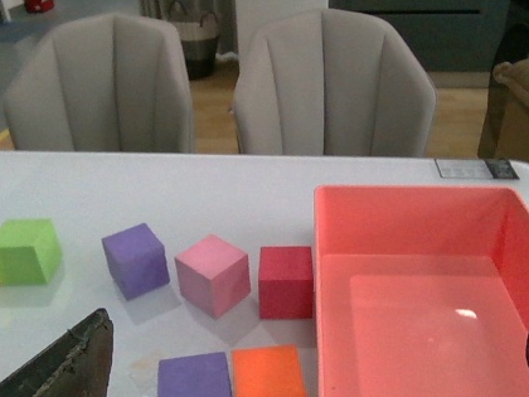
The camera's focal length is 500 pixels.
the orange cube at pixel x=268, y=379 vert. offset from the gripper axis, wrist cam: 10.7 in down.
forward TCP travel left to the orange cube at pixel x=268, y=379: 9.1 in.
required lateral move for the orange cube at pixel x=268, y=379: Left.
